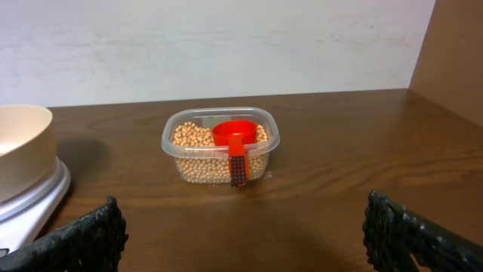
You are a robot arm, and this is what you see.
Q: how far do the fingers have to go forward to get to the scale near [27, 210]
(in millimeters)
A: 145 millimeters.
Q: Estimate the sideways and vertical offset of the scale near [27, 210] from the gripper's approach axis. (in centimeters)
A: Left by 24.5 centimeters, down by 12.5 centimeters.
